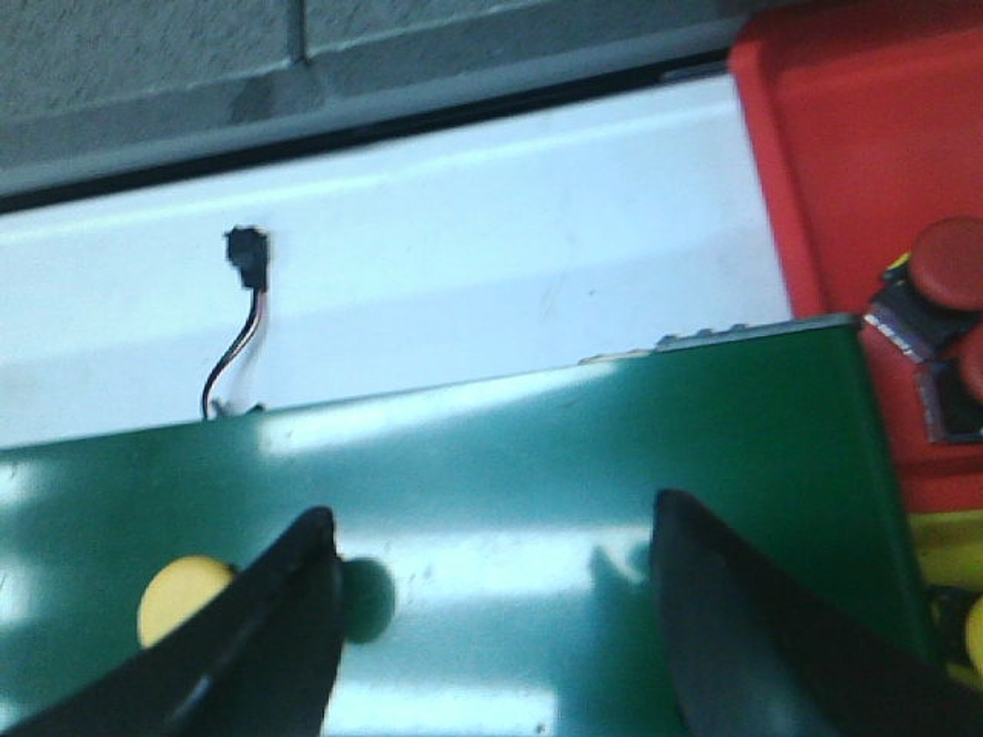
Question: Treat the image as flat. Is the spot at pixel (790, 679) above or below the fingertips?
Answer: below

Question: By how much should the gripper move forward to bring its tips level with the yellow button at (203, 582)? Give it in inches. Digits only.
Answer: 5.0

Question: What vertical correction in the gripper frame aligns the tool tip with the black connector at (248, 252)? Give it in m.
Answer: down: 0.030

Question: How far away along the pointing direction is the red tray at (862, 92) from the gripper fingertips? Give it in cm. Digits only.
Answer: 31.5

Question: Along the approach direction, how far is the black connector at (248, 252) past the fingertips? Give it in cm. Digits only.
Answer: 33.4

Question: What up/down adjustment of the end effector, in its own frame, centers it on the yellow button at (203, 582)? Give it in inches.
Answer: down: 4.1

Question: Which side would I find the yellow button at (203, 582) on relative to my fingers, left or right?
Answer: left

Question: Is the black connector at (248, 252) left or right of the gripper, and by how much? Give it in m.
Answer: left: 0.145

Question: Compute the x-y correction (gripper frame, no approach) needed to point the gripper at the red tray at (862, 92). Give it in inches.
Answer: right: 7.3 and up: 2.3

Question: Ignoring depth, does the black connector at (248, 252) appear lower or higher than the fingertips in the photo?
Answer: higher

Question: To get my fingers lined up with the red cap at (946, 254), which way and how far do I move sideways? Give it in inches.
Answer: right: 6.6

